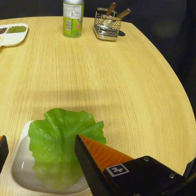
the green lettuce leaf at (60, 143) to the green-labelled bottle at (72, 14) dist (cm): 35.3
measured depth of the small white tray at (24, 167) (cm): 16.4
farthest of the green-labelled bottle at (72, 14) and point (84, 166): green-labelled bottle at (72, 14)
distance camera to point (7, 79) (cm): 24.3
depth at point (6, 119) (cm): 19.8
front-most of the green lettuce leaf at (60, 143), point (102, 87): green lettuce leaf at (60, 143)
shallower of point (67, 66) and point (35, 98): point (35, 98)
